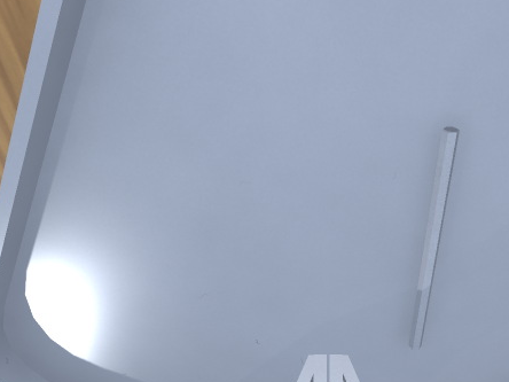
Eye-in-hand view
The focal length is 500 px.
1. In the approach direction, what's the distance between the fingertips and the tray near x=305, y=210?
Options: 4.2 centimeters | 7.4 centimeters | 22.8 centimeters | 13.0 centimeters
4.2 centimeters
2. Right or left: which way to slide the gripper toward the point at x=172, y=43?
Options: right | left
left
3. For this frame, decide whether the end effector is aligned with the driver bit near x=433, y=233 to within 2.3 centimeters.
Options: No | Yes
No
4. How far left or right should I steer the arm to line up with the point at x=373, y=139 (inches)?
0.5 inches to the right
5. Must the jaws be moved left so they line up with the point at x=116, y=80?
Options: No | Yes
Yes
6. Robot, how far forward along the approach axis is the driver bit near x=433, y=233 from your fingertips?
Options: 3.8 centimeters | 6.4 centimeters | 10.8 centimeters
3.8 centimeters
